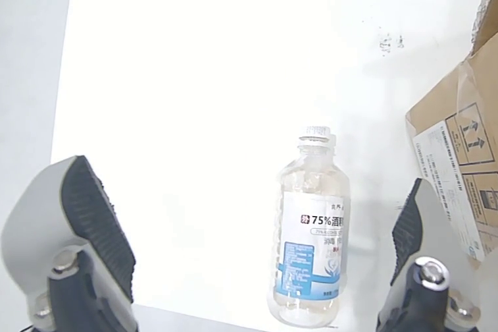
<question>What is the longest dimension of the blue-and-white label? Reply in plain English.</question>
<answer>My estimate is 9.0 cm.</answer>
<question>What's the depth of the blue-and-white label in this frame? Reply in plain English.</question>
<answer>I'd say 26.8 cm.</answer>
<question>Can I get the width of the blue-and-white label? Reply in plain English.</question>
<answer>Looks like 5.5 cm.</answer>
